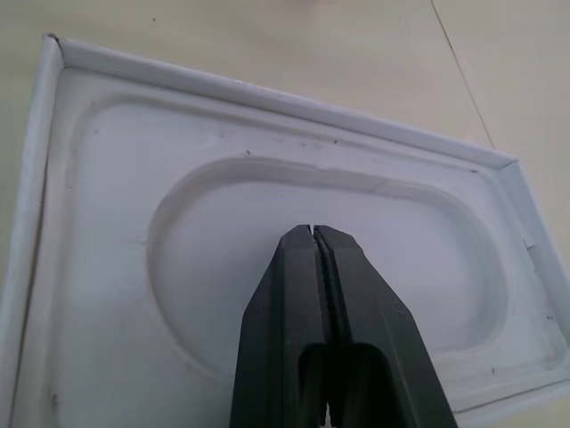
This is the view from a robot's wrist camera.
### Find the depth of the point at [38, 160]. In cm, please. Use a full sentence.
The distance from the camera to the point at [38, 160] is 7.9 cm.

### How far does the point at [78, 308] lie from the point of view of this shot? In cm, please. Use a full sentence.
Measured from the camera, the point at [78, 308] is 7.4 cm away.

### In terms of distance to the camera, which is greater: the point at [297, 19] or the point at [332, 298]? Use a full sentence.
Comparing the point at [297, 19] with the point at [332, 298], the object at greater depth is the point at [297, 19].

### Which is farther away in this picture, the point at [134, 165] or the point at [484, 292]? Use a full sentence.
Measured from the camera, the farther of the point at [134, 165] and the point at [484, 292] is the point at [484, 292].

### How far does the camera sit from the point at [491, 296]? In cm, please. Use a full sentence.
Relative to the camera, the point at [491, 296] sits at a depth of 13.0 cm.

